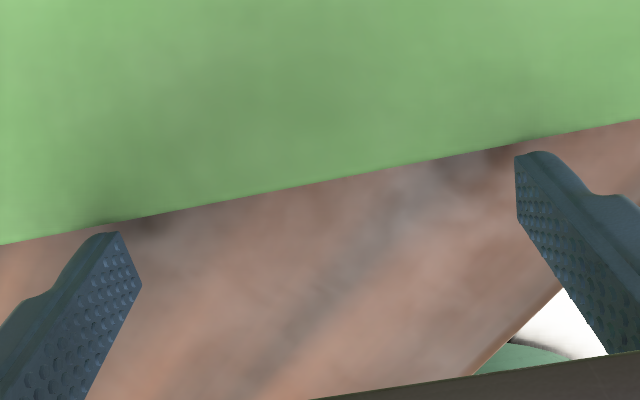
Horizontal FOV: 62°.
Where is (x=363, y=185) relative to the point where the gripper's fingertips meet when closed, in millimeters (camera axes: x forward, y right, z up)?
(15, 15, 11)

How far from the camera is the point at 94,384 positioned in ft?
0.675

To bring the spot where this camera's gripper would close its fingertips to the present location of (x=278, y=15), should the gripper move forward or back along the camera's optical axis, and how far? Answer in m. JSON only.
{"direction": "back", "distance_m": 0.024}

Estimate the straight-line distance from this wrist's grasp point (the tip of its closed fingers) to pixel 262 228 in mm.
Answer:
29

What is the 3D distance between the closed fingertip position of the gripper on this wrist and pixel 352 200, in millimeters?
22

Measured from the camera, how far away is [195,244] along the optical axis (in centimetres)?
17.8

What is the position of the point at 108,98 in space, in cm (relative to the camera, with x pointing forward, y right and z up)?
(13.8, -5.4, 2.6)

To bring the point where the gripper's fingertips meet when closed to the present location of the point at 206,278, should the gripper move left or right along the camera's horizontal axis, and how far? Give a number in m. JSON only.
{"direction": "left", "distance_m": 0.038}

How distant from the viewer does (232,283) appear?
7.27 inches

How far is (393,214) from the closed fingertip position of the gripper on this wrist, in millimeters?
32

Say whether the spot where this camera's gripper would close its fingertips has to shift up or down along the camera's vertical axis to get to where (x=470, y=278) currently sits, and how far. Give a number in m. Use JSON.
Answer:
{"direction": "down", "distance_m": 0.020}

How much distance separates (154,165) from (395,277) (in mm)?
88

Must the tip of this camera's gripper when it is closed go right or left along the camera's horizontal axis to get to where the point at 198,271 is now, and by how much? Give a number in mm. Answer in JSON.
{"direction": "left", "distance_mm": 40}

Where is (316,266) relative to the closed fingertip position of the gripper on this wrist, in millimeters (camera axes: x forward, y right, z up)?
(29, 0, -16)

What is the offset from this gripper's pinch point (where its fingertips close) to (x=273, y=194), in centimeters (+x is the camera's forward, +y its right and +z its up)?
(1.7, -1.4, 0.9)

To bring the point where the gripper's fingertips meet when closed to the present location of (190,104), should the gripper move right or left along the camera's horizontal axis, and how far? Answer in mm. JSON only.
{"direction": "left", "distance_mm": 32}

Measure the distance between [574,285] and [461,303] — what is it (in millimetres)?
76

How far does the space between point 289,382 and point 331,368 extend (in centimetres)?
1.8

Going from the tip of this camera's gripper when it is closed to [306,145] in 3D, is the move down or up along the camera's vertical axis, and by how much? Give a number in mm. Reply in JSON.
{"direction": "up", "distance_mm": 21}

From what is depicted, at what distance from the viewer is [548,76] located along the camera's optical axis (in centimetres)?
13.5
